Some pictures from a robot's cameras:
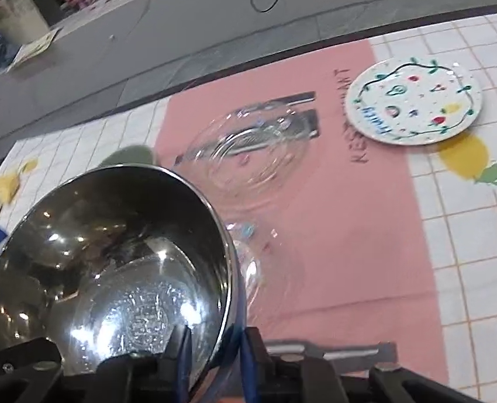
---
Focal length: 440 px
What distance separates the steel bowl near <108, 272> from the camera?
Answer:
I'd say 19.2 cm.
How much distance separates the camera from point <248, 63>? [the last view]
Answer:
The depth is 137.7 cm.
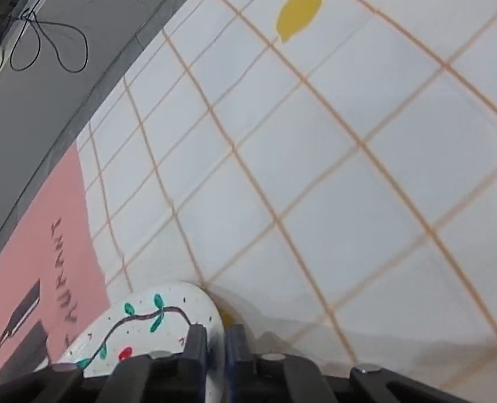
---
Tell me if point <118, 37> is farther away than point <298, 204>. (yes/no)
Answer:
Yes
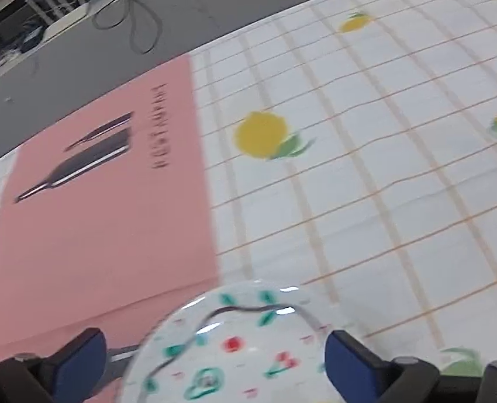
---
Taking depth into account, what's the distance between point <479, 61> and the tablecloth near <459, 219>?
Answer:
Looks like 17.5 cm.
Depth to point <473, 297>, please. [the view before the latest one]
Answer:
Close to 12.9 cm.
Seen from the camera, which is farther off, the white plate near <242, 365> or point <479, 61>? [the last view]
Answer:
I think point <479, 61>.
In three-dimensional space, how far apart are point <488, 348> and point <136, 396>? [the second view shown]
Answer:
Looks like 10.8 cm.
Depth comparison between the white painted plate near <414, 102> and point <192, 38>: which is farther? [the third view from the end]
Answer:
Point <192, 38>.
